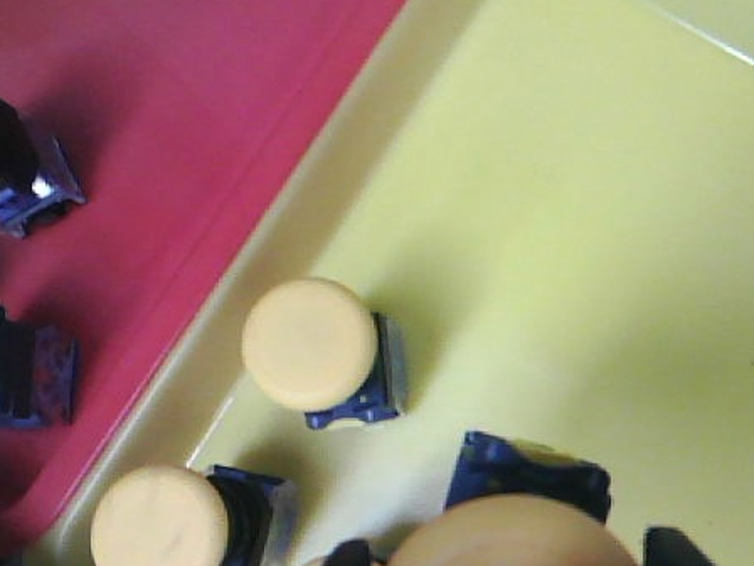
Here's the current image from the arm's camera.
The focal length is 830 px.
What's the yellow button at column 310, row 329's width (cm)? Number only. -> 3.7
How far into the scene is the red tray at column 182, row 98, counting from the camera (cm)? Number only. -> 33.1
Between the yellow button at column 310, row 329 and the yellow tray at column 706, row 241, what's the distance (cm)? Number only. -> 15.5
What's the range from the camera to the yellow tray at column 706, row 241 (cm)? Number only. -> 31.1
